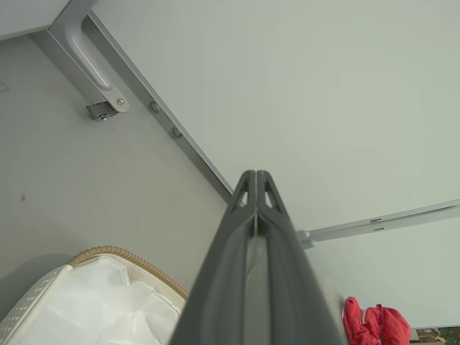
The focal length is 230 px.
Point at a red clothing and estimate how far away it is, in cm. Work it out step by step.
Location: (377, 326)
Edges: (343, 321), (406, 321)
Span in the image = 406 - 343 = 63 px
Real span ≈ 15.6 cm
Distance = focal length × real span / span in the image = 230 × 15.6 / 63 = 57.0 cm
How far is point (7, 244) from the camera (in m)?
0.346
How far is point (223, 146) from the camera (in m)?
0.715
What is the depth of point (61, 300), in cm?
33.0
